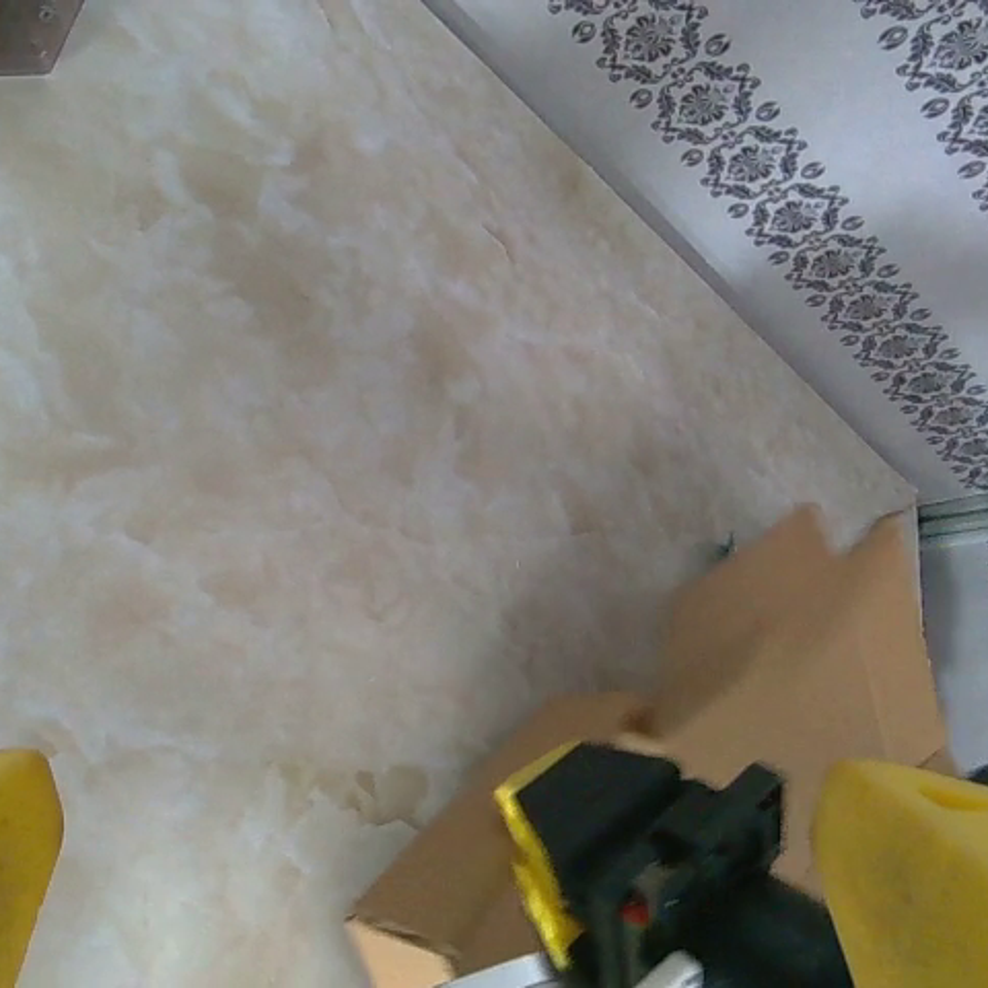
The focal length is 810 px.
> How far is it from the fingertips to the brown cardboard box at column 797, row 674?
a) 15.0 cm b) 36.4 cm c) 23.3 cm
b)
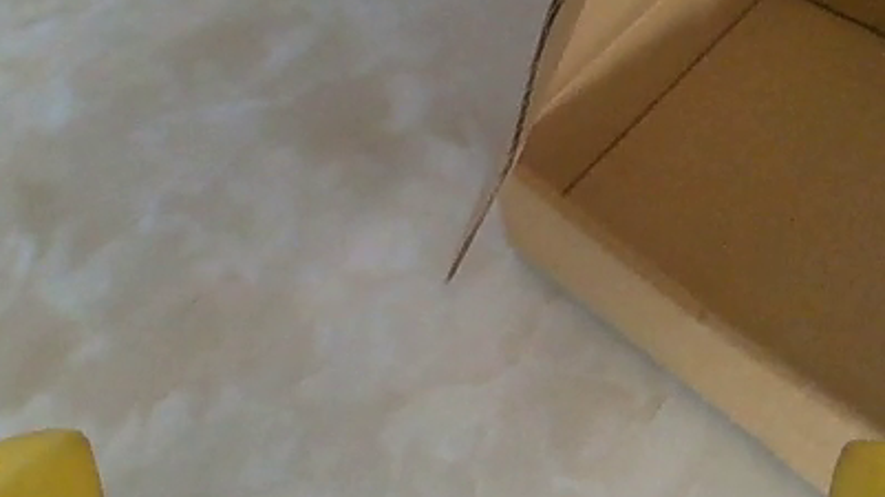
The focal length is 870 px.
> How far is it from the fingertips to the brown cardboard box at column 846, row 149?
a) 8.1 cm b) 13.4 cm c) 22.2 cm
c)
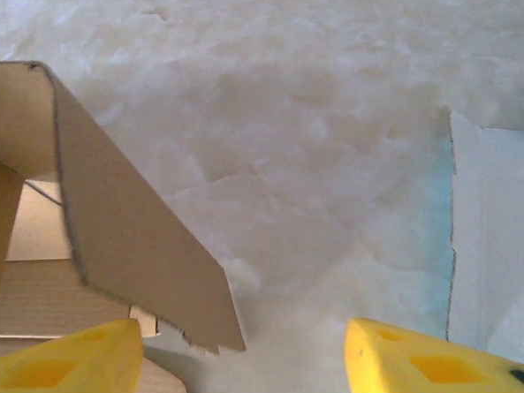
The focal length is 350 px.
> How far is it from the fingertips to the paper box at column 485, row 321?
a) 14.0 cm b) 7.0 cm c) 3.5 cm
a)
